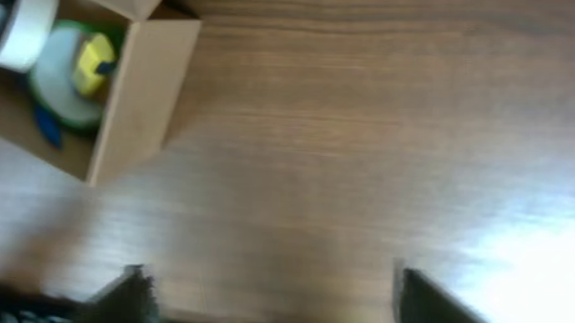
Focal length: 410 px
### Which is closer to where the photo was taken from, the point at (59, 49) or the point at (116, 232)? Return JSON.
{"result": "point at (59, 49)"}

### Is the distance from the camera to the point at (13, 281) smaller than the distance from the camera to the point at (482, 191)? Return JSON.
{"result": false}

### If I drew a straight line from the point at (482, 191) to the point at (304, 41), how long would it be? Measure in centimetres. Return JSON.
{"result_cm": 19.2}

### Is the point at (304, 41) further back in the scene than the point at (247, 260)? Return JSON.
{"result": false}

### What's the range from the camera to the point at (242, 104)? Measure in centimetres. Return JSON.
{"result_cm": 36.1}

